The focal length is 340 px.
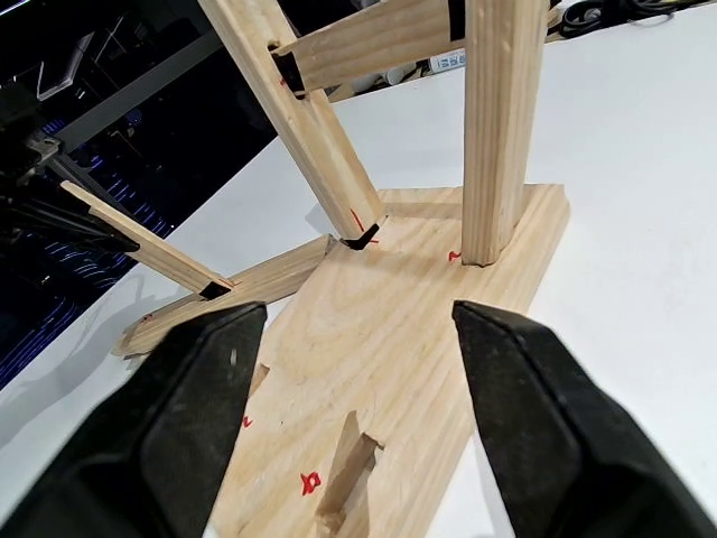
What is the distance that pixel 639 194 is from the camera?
0.634 ft

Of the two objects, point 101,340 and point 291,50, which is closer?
point 291,50

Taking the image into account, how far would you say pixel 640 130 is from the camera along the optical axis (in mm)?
226

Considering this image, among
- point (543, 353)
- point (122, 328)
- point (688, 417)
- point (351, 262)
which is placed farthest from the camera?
point (122, 328)

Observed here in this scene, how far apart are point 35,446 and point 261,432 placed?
30.0 centimetres

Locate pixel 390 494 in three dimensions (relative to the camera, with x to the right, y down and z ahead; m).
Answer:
(0.012, 0.076, 0.125)

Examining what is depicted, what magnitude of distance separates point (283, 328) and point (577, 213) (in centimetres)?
19.3

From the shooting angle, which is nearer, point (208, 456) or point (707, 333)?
point (208, 456)

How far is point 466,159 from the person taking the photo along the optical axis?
0.145 metres

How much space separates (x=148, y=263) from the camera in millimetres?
270

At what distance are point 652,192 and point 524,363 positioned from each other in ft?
0.647

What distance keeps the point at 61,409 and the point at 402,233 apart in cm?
37.6

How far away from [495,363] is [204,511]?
6.7 centimetres

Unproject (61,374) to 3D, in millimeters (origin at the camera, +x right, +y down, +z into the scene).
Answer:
(-339, 98, 386)

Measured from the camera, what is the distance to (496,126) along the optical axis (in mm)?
128

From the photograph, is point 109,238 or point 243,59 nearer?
point 243,59

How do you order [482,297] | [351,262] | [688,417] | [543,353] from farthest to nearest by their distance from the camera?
[351,262], [482,297], [688,417], [543,353]

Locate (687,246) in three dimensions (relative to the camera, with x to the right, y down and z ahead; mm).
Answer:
(158, -21, 162)

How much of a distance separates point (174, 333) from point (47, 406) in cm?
41.4

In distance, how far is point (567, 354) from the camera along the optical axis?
0.064 meters

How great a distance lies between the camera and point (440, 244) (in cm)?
20.3

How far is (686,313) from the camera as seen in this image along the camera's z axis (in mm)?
143

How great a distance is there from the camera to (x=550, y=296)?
6.98 inches
